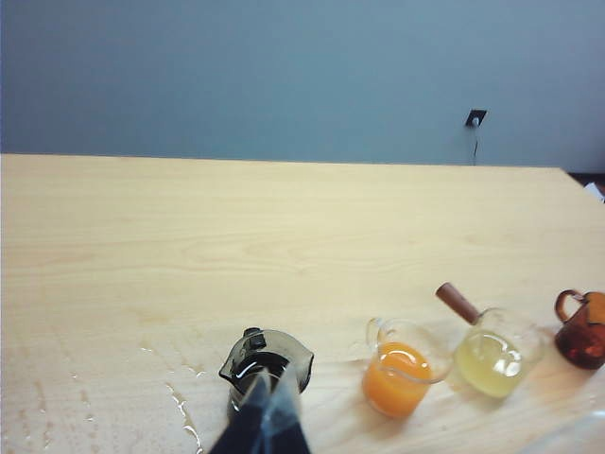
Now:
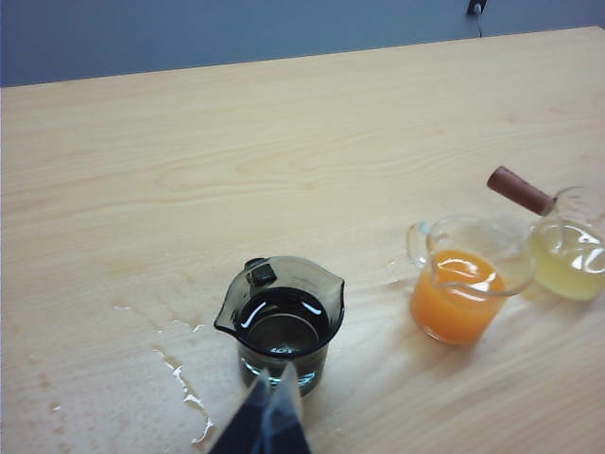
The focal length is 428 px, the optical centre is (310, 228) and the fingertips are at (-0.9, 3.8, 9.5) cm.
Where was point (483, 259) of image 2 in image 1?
[419, 353]
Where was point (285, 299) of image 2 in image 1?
[269, 362]
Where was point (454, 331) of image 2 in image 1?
[390, 405]
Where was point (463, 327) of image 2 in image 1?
[397, 403]
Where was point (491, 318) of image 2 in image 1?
[419, 399]
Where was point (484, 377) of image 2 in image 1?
[408, 445]
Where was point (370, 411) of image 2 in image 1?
out of view
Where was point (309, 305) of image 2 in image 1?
[286, 369]
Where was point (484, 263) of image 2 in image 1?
[420, 356]
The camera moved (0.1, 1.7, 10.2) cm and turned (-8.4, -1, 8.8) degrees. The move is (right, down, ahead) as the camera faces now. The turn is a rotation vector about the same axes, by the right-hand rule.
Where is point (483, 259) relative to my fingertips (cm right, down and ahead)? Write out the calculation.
Same point in image 1: (419, 353)
Lens distortion: small
Corrected for the turn = (419, 353) rotated by (8.4, 1, -8.8) degrees = (436, 270)
Disparity in x = 436 − 483 = -47 px
Pixels from centre = 436 − 310 = 126 px
Depth = (focal length × move right − pixels from centre × move ahead) ÷ disparity = (428 × 0.1 − 126 × 10.2) ÷ (-47) = (42.8 − 1285.2) ÷ (-47) = -1242.4 ÷ (-47) = 26.4 cm
Right of the camera = (x − centre x) × depth ÷ focal length = (483 − 310) × 26.4 ÷ 428 = 10.7 cm
Down from the camera = (y − centre y) × depth ÷ focal length = (259 − 228) × 26.4 ÷ 428 = 1.9 cm
From the fingertips = (right, down, depth) − fingertips = (10.7, 1.9, 26.4) − (-0.9, 3.8, 9.5) = (11.6, -1.9, 16.9) cm
Would closing now pinch that exact spot? no
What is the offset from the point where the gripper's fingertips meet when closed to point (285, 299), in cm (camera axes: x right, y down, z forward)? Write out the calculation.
Same point in image 1: (269, 362)
Lens distortion: small
Corrected for the turn = (269, 362) rotated by (8.4, 1, -8.8) degrees = (293, 300)
Disparity in x = 293 − 285 = 8 px, too small to triangulate
Depth by eye ≈ 23.8 cm
Right of the camera = (x − centre x) × depth ÷ focal length = (285 − 310) × 23.8 ÷ 428 = -1.4 cm
Down from the camera = (y − centre y) × depth ÷ focal length = (299 − 228) × 23.8 ÷ 428 = 3.9 cm
From the fingertips = (right, down, depth) − fingertips = (-1.4, 3.9, 23.8) − (-0.9, 3.8, 9.5) = (-0.5, 0.1, 14.3) cm
Would closing now pinch that exact spot? no
